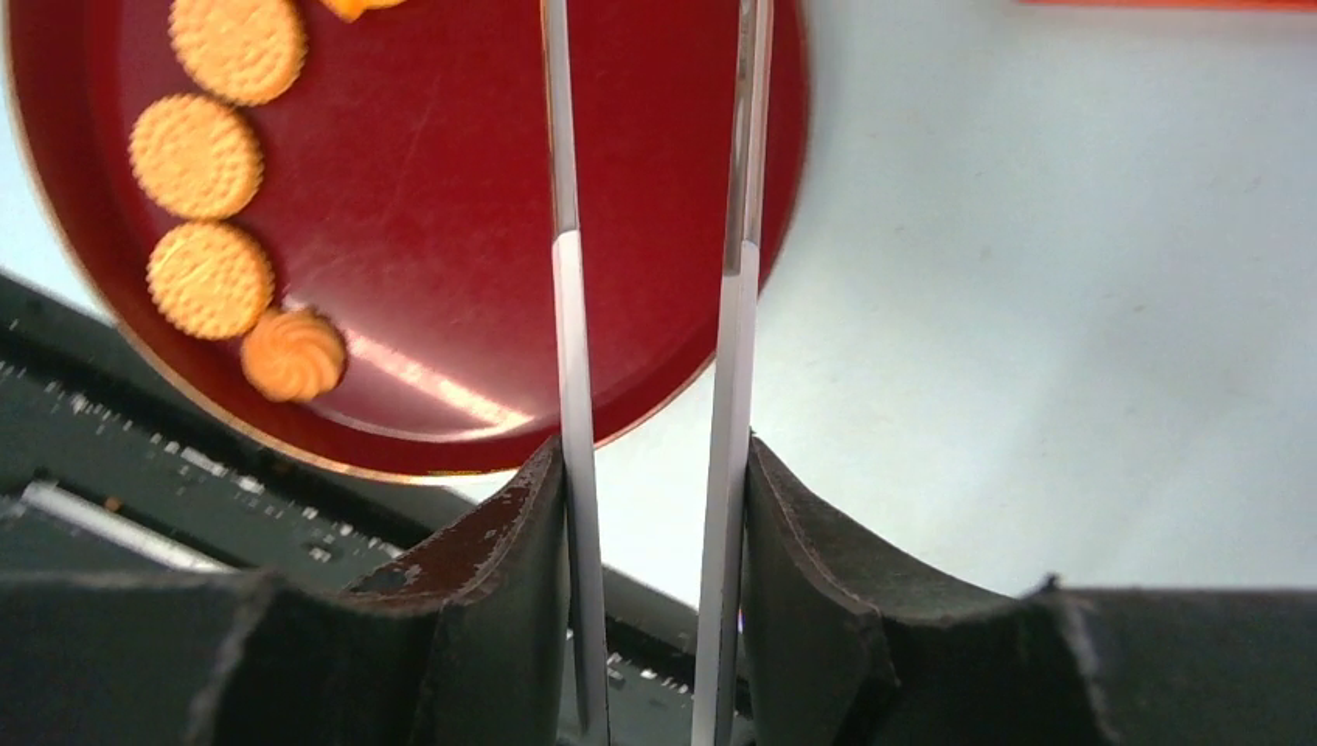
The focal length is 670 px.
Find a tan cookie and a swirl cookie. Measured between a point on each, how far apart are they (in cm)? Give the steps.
Tan cookie: pixel (207, 268), depth ≈ 27.5 cm
Swirl cookie: pixel (294, 356), depth ≈ 28.2 cm
Gap in the image plane ≈ 4.9 cm
Depth gap = 28.2 - 27.5 = 0.7 cm
Straight-line distance = √(gap in the image plane² + depth gap²) = √(4.9² + 0.7²) = 4.9 cm
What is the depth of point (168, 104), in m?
0.26
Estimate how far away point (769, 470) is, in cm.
11.9
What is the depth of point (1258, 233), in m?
0.28
